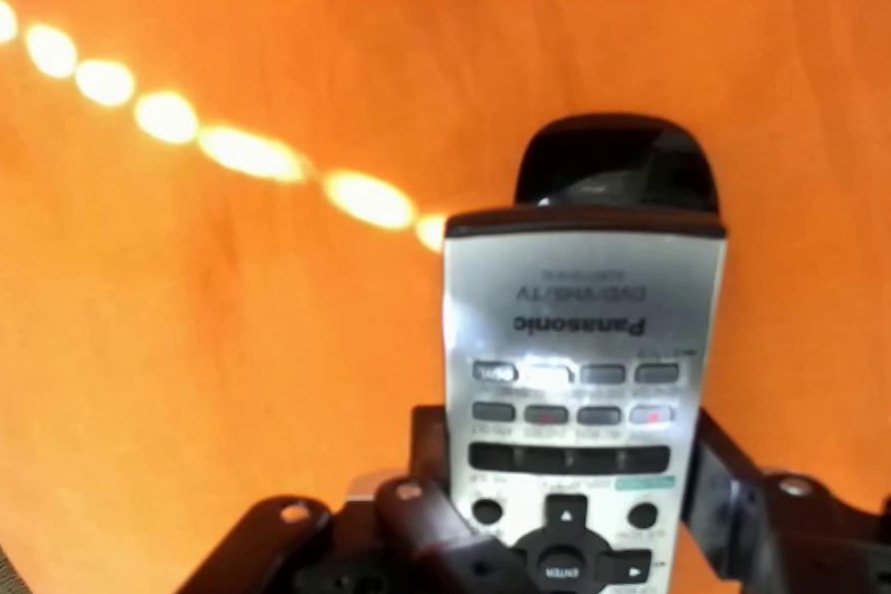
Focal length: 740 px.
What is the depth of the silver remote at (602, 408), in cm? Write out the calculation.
Actual size ~ 4.8 cm
Edge pixels: (445, 402), (698, 412)
Size in the image = sqrt((698 - 445)**2 + (412 - 402)**2) = 253 px
Distance = focal length * actual size / size in the image = 740 * 4.8 / 253 = 14.0 cm
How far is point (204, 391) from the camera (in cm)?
21.3
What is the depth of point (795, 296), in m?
0.197
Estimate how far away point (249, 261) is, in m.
0.196
